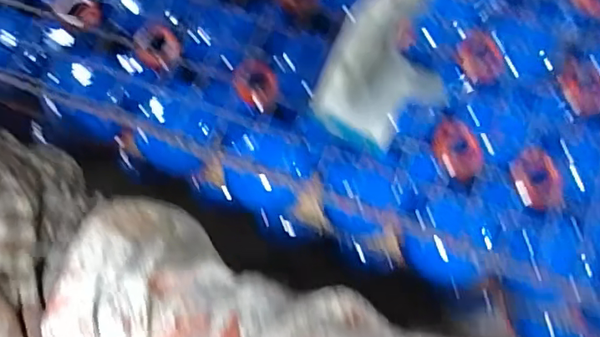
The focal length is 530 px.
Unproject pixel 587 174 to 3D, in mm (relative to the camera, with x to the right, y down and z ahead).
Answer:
(276, 6, 533)

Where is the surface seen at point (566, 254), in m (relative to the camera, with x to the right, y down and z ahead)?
(0.242, 0.078, 0.502)

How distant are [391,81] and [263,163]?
14.7cm

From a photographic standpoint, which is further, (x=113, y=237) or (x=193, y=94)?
(x=193, y=94)

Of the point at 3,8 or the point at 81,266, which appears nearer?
the point at 81,266

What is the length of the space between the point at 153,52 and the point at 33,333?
1.028 feet

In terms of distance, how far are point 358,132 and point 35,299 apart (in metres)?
0.30

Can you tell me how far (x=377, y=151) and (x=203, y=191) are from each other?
0.793 feet

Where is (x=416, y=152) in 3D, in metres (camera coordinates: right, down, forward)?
(0.111, -0.015, 0.519)

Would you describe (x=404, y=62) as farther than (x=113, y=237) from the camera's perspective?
Yes

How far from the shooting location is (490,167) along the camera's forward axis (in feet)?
1.72

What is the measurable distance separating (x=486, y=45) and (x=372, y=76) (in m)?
0.14

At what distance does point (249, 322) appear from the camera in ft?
1.07

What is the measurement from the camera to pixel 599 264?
0.50 metres

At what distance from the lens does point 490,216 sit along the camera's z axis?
20.04 inches

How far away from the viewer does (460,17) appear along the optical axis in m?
0.57

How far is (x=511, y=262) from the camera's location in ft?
1.63

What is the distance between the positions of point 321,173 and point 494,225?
0.17m

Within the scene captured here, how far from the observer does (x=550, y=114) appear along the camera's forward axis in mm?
543

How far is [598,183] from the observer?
53.0cm

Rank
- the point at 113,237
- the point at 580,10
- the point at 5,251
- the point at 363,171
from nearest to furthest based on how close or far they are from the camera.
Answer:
the point at 5,251, the point at 113,237, the point at 363,171, the point at 580,10

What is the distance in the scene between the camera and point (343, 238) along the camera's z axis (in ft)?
1.91

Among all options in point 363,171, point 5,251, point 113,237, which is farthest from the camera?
point 363,171
